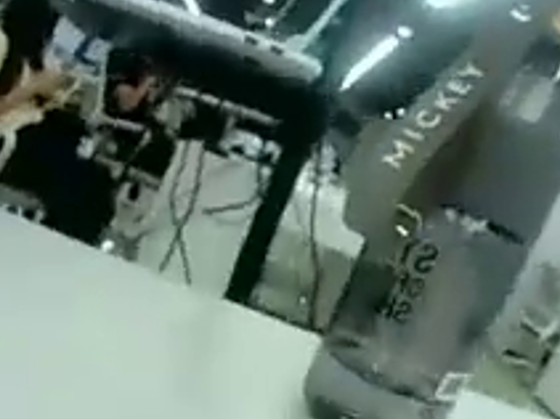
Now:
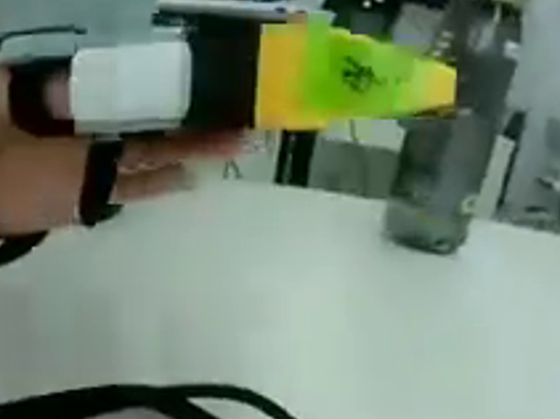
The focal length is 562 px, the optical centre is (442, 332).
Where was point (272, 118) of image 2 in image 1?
moved
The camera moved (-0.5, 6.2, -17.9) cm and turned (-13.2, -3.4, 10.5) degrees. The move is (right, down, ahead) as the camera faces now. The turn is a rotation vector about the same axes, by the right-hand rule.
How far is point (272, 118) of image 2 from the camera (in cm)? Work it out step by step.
Match in image 1: it moved, so can't triangulate
Depth by eye ≈ 12.2 cm
